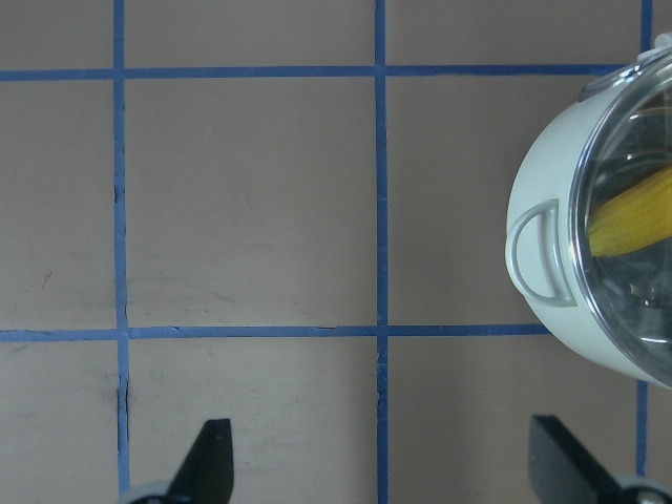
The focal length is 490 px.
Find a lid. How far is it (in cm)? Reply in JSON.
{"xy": [622, 186], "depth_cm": 38.7}
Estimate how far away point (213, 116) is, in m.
0.442
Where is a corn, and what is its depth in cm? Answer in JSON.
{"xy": [633, 221], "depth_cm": 35.8}
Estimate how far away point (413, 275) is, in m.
0.443
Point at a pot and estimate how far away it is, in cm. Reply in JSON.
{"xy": [582, 277], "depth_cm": 30.8}
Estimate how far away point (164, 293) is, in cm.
44.5
